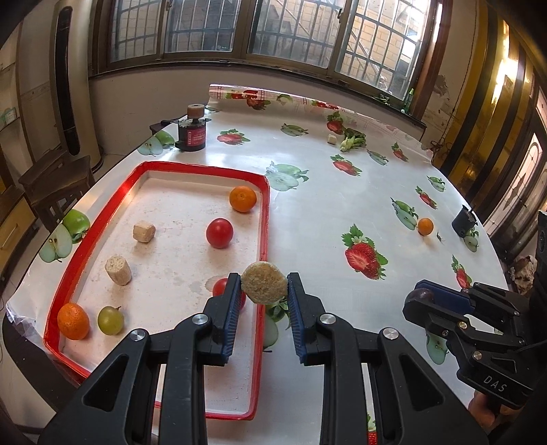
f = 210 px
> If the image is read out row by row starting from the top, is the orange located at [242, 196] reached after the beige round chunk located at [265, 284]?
no
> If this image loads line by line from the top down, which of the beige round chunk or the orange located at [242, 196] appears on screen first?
the orange
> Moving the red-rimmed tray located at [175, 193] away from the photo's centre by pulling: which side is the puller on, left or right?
left
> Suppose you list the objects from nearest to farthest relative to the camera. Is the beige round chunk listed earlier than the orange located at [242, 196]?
yes
